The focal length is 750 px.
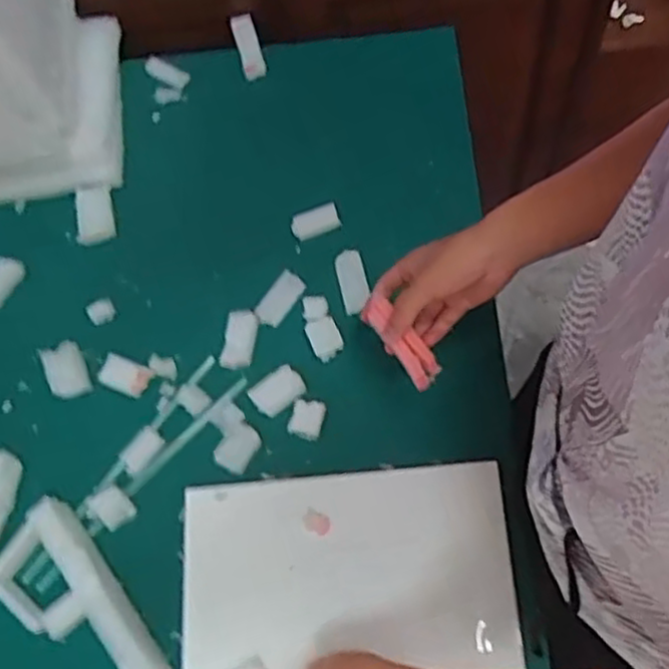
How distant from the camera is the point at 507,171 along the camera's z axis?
1.217 meters

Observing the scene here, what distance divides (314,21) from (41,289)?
43.9 cm

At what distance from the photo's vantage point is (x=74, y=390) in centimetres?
77.0

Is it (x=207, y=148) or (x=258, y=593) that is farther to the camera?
(x=207, y=148)

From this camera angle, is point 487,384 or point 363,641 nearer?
point 363,641

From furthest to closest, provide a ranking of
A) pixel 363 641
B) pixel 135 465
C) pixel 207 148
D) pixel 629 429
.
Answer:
pixel 207 148 → pixel 135 465 → pixel 363 641 → pixel 629 429

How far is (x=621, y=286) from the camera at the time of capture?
38.6cm

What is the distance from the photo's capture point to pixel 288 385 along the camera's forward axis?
74.6 cm

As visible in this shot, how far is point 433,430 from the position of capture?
0.727m

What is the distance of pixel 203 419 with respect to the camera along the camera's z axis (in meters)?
0.748

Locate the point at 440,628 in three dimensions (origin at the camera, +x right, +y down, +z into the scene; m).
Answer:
(0.093, 0.257, 0.645)

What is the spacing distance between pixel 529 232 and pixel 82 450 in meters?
0.508

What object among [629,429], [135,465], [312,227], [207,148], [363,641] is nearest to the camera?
[629,429]

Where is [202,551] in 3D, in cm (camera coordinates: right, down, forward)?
(-12.1, 20.1, 70.5)

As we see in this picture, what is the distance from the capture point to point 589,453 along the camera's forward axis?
42.6 cm

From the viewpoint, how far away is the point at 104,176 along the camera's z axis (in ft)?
2.756

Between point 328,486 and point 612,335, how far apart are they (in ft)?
1.264

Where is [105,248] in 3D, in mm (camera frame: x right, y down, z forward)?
(-250, -95, 855)

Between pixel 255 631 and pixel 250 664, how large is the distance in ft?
0.090

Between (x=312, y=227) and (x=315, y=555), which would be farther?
(x=312, y=227)

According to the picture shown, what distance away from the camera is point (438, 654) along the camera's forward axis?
63.3 cm

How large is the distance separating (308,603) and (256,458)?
5.63 inches

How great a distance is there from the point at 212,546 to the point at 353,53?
584mm
